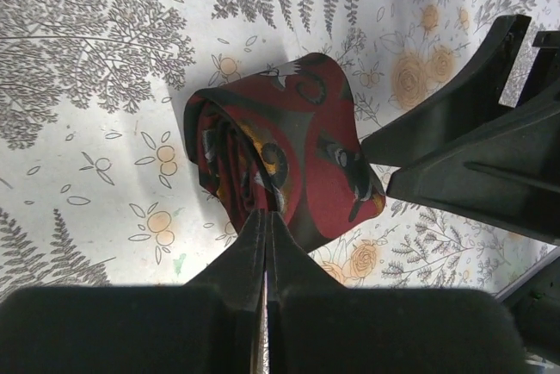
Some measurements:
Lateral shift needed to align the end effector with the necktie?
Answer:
0.2 cm to the right
